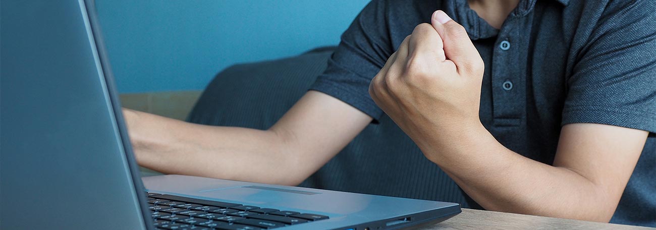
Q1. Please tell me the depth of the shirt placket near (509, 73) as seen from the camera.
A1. The photo places the shirt placket near (509, 73) at a depth of 1164 millimeters.

